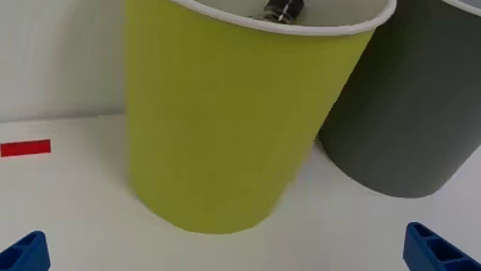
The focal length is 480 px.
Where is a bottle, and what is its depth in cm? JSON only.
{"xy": [283, 6], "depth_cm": 44.0}
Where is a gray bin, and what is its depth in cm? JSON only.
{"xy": [454, 51], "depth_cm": 39.8}
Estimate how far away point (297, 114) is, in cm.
34.3
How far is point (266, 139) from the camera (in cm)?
35.5
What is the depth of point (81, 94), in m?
0.503
